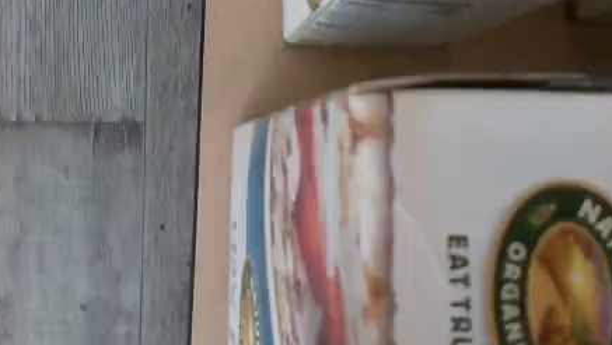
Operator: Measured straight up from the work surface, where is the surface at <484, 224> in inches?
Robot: Relative to the work surface, the height of the surface at <484, 224> is 8.0 inches.
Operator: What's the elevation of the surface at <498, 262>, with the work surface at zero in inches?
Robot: Relative to the work surface, the height of the surface at <498, 262> is 8.0 inches.
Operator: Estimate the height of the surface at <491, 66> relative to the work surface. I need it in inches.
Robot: Measured up from the work surface, the surface at <491, 66> is at 0.0 inches.
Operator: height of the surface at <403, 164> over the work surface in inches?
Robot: The surface at <403, 164> is 8.0 inches above the work surface.
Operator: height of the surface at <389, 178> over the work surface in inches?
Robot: The surface at <389, 178> is 7.9 inches above the work surface.
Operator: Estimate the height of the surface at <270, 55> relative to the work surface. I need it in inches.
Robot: Relative to the work surface, the height of the surface at <270, 55> is 0.0 inches.
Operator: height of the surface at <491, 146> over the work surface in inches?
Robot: Relative to the work surface, the height of the surface at <491, 146> is 8.0 inches.
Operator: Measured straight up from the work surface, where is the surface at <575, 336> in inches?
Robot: The surface at <575, 336> is 8.0 inches above the work surface.
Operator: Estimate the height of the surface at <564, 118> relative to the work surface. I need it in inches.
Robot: Measured up from the work surface, the surface at <564, 118> is at 8.0 inches.
